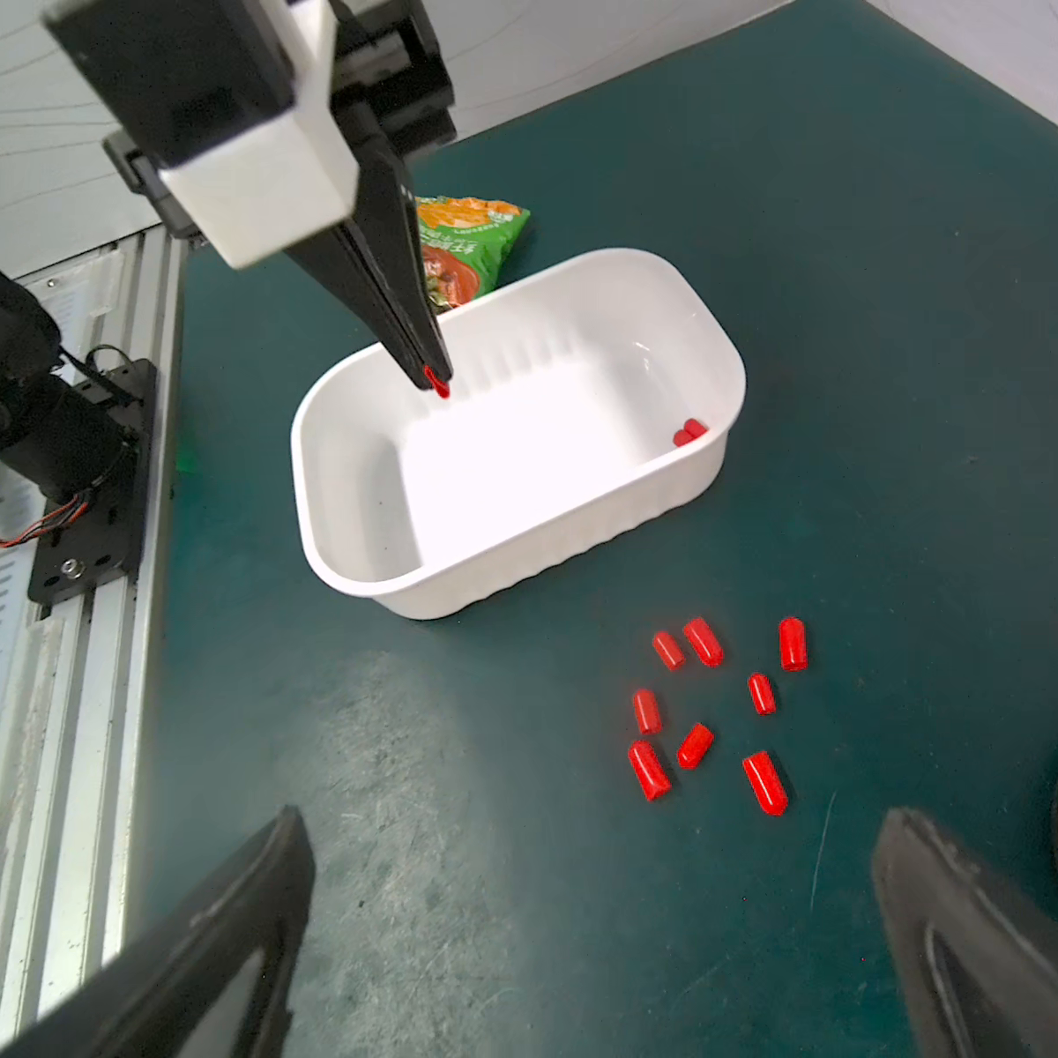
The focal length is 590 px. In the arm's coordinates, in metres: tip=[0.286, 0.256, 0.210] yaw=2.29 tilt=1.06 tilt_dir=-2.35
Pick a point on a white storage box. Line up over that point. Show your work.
White storage box: pixel (455, 494)
Spot straight below the gripper: (643, 916)
Gap right in the image ≈ -0.113 m
Gap up in the image ≈ 0.223 m
Image right, in the arm's axes = (cos(yaw), sin(yaw)) = (cos(2.29), sin(2.29)) = (-0.659, 0.752)
Image up, in the arm's axes = (-sin(yaw), cos(yaw)) = (-0.752, -0.659)
Move = gap right * image right + gap up * image up = -0.113 * (-0.659, 0.752) + 0.223 * (-0.752, -0.659) = (-0.093, -0.232) m
New position = tip + move = (0.286, 0.256) + (-0.093, -0.232) = (0.193, 0.024) m
Distance to move = sqrt((-0.093)^2 + (-0.232)^2) = 0.250 m
Lined up before moving (within 0.02 m)? 0.250 >= 0.02, so no
